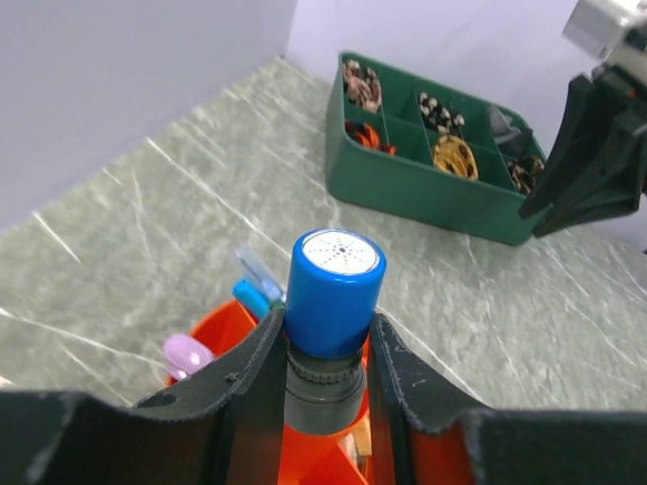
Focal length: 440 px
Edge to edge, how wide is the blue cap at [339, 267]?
2.7 centimeters
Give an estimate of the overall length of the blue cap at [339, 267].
3.9 centimeters
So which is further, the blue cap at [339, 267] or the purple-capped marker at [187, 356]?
The purple-capped marker
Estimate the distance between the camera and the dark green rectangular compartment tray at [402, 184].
49.5 centimeters
